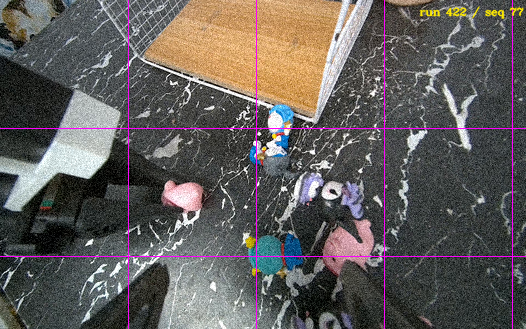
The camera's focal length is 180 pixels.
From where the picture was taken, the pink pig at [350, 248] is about 14.8 centimeters away.
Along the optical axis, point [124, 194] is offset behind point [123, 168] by 6.8 centimeters.
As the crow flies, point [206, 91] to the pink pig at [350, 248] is 25.0 centimeters.
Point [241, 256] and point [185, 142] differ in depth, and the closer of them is point [241, 256].
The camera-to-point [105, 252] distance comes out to 20.2 centimeters.
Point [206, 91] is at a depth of 26.7 centimeters.
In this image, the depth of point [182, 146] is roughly 23.8 centimeters.
